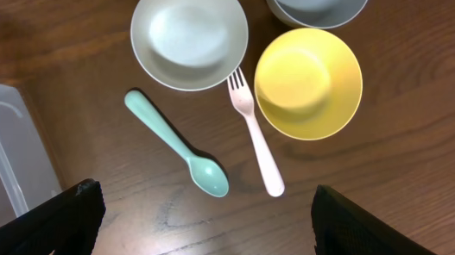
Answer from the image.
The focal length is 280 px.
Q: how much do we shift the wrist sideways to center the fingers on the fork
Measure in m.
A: Right by 0.039 metres
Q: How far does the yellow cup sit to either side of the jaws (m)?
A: Right by 0.125 metres
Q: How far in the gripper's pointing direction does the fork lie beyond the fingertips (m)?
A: 0.240 metres
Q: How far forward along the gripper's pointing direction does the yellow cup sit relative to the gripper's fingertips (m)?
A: 0.251 metres
